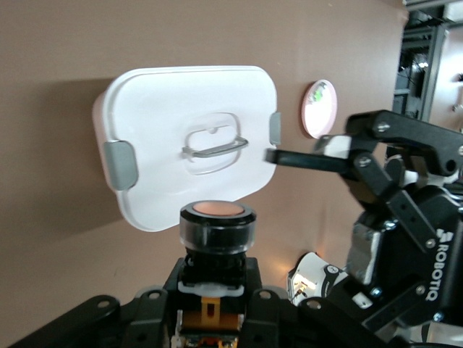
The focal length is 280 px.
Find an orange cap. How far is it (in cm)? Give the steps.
Location: (217, 209)
Endpoints: (193, 208), (243, 208)
Span in the image = 243 - 193 = 50 px
True span ≈ 2.5 cm
Distance = focal length * true span / span in the image = 280 * 2.5 / 50 = 14.0 cm
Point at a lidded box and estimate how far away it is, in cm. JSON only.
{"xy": [181, 94], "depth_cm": 40.4}
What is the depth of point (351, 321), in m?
0.100
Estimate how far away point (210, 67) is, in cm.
43.0
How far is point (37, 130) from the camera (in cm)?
42.5
